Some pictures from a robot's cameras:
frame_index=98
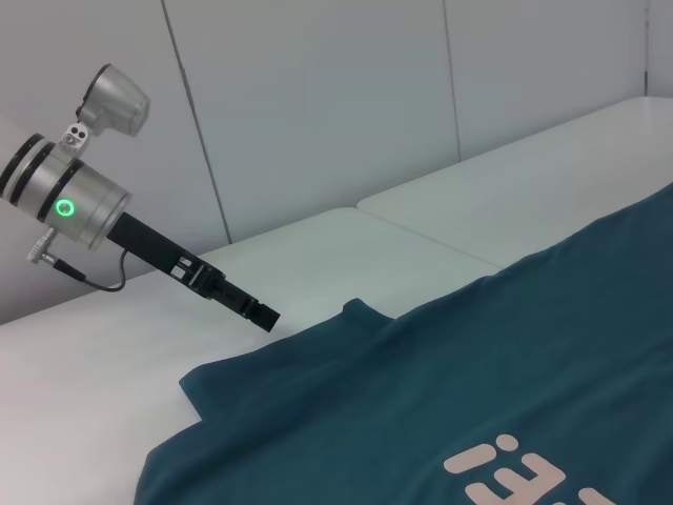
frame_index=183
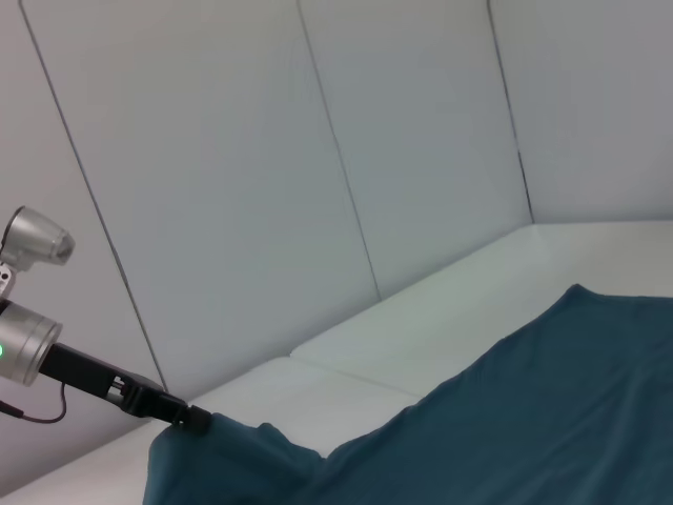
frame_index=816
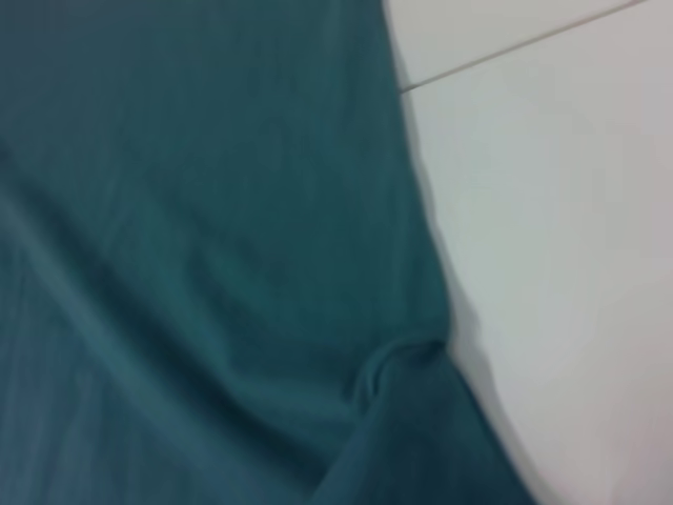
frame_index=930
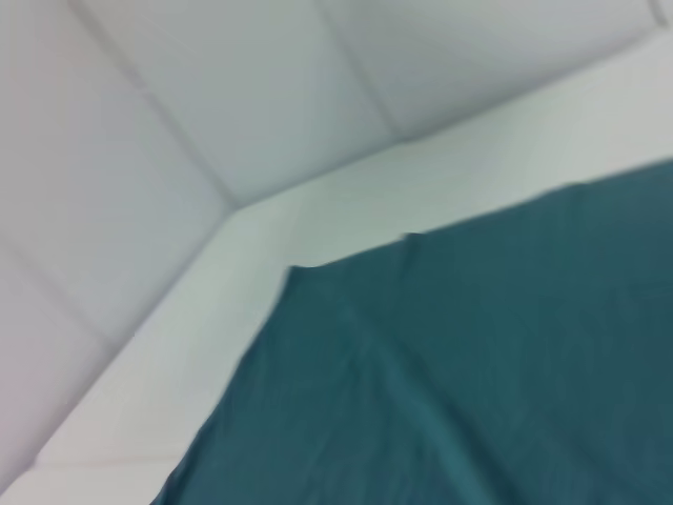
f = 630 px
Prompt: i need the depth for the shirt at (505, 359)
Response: 48.6 cm

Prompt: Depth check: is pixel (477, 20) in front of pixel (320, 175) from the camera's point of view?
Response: yes

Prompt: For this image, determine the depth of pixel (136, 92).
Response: 113.9 cm

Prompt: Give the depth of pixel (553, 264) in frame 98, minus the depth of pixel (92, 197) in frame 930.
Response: -40.3 cm

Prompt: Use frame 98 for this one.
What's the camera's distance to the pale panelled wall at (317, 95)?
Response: 87.2 cm

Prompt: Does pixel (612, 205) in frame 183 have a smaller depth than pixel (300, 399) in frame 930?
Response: no

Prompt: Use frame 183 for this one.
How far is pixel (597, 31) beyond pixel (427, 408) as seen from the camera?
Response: 37.1 cm

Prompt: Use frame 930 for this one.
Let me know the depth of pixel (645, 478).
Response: 34.9 cm

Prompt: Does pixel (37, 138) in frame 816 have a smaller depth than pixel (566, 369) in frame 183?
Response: yes

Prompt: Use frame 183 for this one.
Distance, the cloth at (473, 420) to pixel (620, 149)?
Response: 66.6 cm

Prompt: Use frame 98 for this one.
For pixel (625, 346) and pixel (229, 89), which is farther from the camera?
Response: pixel (229, 89)

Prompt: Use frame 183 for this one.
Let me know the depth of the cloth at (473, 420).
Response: 62.1 cm

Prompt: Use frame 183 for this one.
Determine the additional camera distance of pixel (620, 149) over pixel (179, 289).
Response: 17.5 cm

